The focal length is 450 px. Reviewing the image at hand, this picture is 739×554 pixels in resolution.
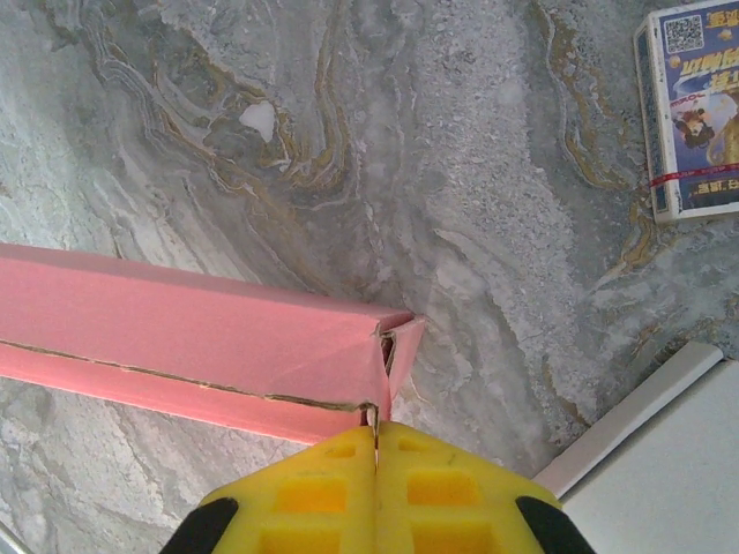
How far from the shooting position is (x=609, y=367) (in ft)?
0.697

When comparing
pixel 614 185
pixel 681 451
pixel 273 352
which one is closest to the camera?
pixel 273 352

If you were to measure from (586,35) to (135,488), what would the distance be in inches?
13.31

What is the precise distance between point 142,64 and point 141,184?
0.067 metres

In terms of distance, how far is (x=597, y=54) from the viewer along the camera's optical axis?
209mm

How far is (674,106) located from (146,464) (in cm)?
32.1

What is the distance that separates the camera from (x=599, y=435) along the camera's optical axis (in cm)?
19.8

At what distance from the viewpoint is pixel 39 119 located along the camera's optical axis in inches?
10.28

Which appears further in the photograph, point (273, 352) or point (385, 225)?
point (385, 225)

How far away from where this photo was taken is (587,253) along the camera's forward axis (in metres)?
0.212

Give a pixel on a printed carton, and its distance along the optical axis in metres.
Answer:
(691,110), 0.186 metres

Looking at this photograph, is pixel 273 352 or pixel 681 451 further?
pixel 681 451

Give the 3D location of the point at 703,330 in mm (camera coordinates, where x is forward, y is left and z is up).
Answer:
(205, -153, -24)

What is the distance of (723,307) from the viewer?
0.666ft

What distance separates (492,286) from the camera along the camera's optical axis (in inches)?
8.68

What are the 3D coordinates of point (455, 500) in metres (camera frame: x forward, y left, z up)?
(0.073, -0.014, -0.036)

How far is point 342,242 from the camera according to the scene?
233 mm

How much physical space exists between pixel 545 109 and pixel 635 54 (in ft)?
0.148
